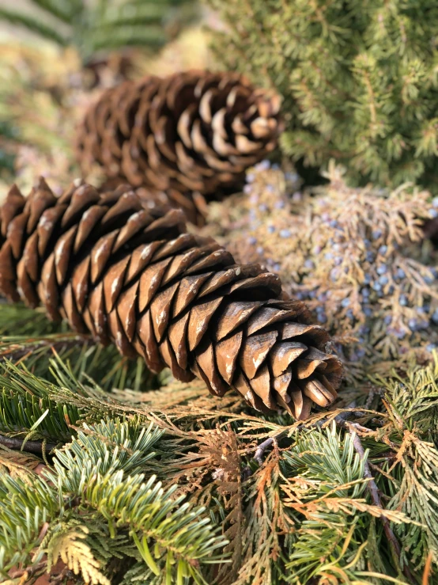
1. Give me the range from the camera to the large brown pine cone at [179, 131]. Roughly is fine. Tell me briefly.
Around 40 centimetres.
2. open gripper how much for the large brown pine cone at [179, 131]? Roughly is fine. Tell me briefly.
It's about 7 centimetres across.
